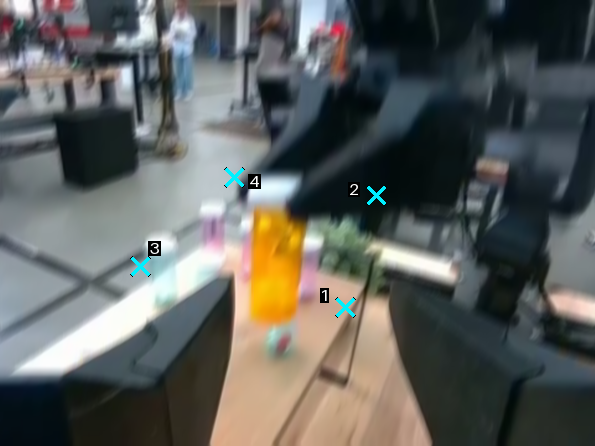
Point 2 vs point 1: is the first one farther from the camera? no
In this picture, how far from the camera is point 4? 353.6 cm
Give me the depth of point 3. 216.6 cm
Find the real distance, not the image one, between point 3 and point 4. 154.3 cm
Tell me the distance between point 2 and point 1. 24.8 cm
